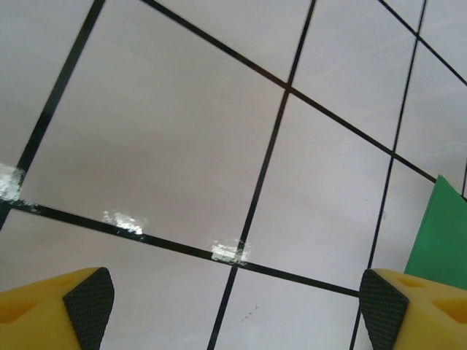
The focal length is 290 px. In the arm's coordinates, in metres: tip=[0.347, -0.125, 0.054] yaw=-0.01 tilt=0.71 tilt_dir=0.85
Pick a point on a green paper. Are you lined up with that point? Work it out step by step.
Green paper: at (438, 255)
Where the gripper would land if it went straight down: (187, 254)
Gap right in the picture: about 0.209 m
Gap up in the picture: about -0.021 m
Picture right, in the arm's axes = (cos(yaw), sin(yaw)) = (cos(-0.01), sin(-0.01)) = (1.000, -0.010)
Picture up, in the arm's axes = (-sin(yaw), cos(yaw)) = (0.010, 1.000)
Move = gap right * picture right + gap up * picture up = 0.209 * (1.000, -0.010) + (-0.021) * (0.010, 1.000) = (0.209, -0.023) m
Goal = tip + move = (0.347, -0.125) + (0.209, -0.023) = (0.556, -0.148) m
Length of the move = sqrt(0.209^2 + (-0.023)^2) = 0.210 m
Lined up (within 0.02 m)? 0.210 >= 0.02, so no
